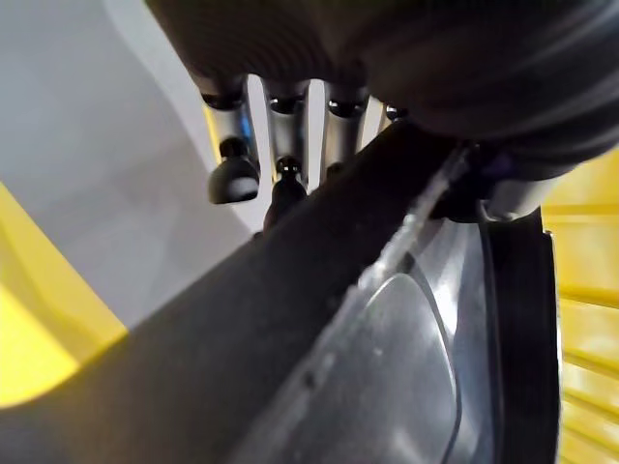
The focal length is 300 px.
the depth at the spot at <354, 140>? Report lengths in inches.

6.1 inches

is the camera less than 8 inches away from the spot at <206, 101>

yes

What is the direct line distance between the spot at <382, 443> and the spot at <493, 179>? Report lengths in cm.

10.7 centimetres

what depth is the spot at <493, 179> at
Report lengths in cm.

7.5 centimetres

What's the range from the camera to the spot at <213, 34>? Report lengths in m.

0.060 metres

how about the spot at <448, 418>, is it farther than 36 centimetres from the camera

no

